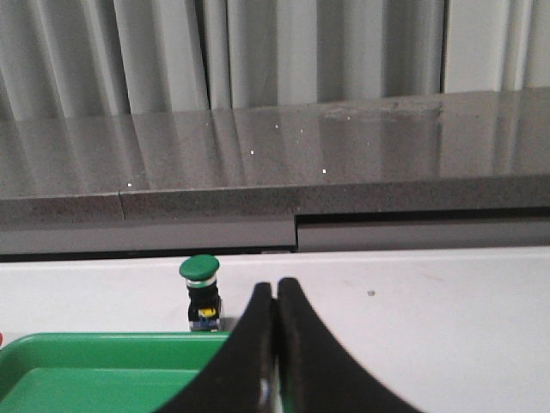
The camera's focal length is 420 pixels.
What distance separates the point at (450, 288) from the camera?
From where the picture was taken, the point at (450, 288) is about 463 mm away.

What distance separates the point at (373, 250) from the camera?
From where the picture was taken, the point at (373, 250) is about 561 mm away.

What distance separates the point at (455, 239) from the camera?
From where the picture was taken, the point at (455, 239) is about 544 mm away.

What distance separates the point at (275, 219) from the camera?
From where the picture was taken, the point at (275, 219) is about 554 mm away.

